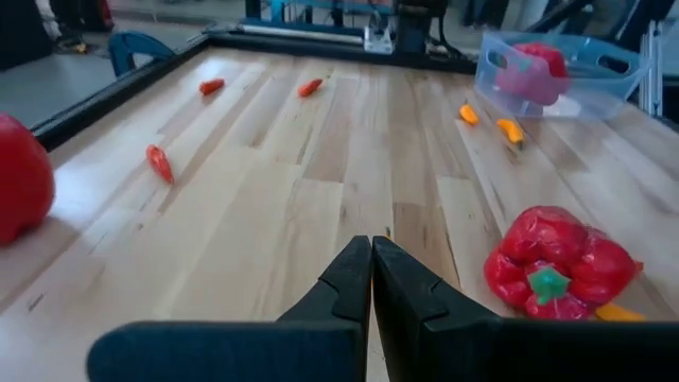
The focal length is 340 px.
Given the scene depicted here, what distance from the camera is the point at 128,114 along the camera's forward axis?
0.39m

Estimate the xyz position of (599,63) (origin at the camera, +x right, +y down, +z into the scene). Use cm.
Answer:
(40.3, -20.4, 53.0)

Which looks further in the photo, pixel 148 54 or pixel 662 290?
pixel 148 54

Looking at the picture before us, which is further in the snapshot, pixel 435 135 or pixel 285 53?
pixel 285 53

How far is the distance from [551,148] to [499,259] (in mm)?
261

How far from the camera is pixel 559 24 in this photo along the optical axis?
56.4 centimetres

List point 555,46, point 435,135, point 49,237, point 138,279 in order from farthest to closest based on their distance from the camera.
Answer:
point 555,46, point 435,135, point 49,237, point 138,279

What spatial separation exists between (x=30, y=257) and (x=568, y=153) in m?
0.51

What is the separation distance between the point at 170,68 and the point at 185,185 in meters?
0.29

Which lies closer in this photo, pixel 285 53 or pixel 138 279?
pixel 138 279

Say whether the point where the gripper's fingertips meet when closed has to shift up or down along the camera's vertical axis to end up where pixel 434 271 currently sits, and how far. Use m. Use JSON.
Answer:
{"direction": "down", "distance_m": 0.035}

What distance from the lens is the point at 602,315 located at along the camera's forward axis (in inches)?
8.41

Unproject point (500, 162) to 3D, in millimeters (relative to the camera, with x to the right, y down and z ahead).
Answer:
(170, -33, 367)

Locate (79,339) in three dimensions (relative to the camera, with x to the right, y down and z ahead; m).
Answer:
(-0.140, 0.077, 0.181)

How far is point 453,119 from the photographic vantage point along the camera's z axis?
1.466 ft

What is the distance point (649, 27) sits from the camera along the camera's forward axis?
0.54m

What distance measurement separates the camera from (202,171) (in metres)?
0.31

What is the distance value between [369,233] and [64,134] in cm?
31.1

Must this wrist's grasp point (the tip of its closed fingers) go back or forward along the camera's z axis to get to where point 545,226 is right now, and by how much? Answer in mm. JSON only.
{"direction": "forward", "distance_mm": 85}

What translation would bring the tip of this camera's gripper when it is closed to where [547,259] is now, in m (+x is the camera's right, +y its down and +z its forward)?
(0.106, 0.018, 0.082)

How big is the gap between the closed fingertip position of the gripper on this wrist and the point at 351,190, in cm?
19.8

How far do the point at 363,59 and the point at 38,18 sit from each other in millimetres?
3603

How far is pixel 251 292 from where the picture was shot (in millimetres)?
214

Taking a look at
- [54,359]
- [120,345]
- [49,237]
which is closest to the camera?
[120,345]

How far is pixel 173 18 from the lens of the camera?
13.547 feet

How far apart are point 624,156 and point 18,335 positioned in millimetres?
562

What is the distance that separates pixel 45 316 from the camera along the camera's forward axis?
18.9cm
